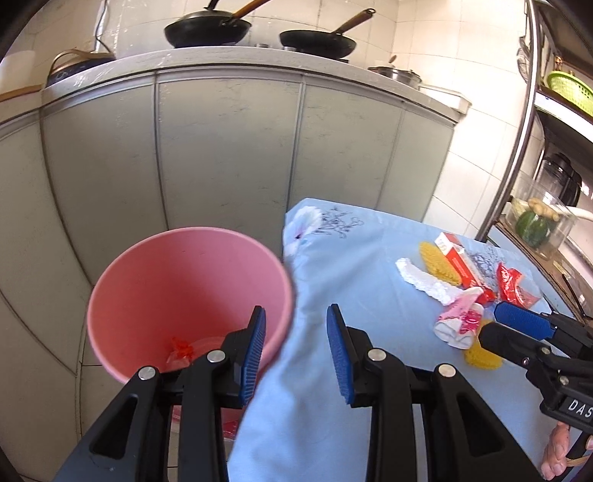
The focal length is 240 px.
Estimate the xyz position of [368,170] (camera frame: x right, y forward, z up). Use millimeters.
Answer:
(261, 812, 260)

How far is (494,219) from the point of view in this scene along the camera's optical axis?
451 millimetres

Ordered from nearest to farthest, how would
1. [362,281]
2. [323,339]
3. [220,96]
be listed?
[323,339] → [362,281] → [220,96]

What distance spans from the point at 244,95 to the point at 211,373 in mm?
631

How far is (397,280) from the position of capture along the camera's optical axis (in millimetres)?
279

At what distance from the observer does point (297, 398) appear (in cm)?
14.6

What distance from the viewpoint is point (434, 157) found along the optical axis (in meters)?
0.89

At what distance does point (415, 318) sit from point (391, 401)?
0.697ft

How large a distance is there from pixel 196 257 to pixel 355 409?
273 mm

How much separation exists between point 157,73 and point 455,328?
2.407ft

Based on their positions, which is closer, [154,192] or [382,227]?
[382,227]

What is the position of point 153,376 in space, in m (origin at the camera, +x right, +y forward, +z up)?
(-0.050, 0.060, -0.046)

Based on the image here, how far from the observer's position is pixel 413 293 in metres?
0.26

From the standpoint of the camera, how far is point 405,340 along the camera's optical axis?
20.7 cm

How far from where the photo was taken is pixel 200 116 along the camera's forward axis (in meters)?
0.51

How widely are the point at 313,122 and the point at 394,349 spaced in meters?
0.63

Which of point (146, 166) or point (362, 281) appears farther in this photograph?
point (146, 166)

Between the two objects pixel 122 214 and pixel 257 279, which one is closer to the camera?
pixel 257 279

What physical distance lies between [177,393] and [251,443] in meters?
0.10

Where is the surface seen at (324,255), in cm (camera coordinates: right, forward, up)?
(3.5, 29.0, -1.7)

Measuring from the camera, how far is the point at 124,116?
16.35 inches

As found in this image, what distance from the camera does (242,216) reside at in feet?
2.42

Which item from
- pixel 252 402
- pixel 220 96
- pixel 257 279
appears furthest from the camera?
pixel 220 96
